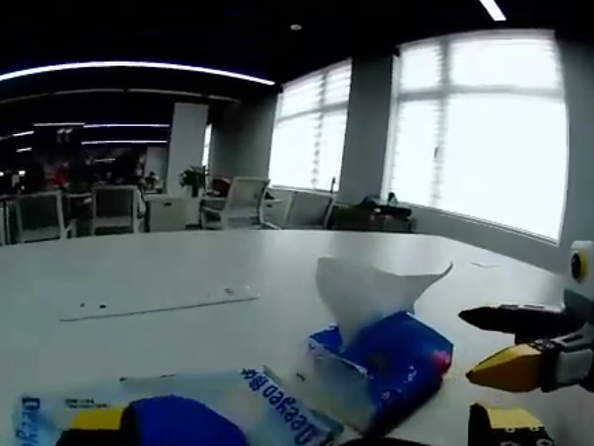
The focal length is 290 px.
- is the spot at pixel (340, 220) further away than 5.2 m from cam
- no
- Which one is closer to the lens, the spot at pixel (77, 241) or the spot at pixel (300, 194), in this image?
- the spot at pixel (77, 241)
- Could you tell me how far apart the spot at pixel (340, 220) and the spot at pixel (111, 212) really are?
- ~2.2 m
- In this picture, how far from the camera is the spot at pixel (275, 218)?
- ~3.2 m
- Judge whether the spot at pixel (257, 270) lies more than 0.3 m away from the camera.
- yes
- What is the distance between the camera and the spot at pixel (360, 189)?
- ~3.0 m
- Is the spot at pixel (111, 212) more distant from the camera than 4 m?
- no
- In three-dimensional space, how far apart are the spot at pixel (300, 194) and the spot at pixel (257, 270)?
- ~2.0 m
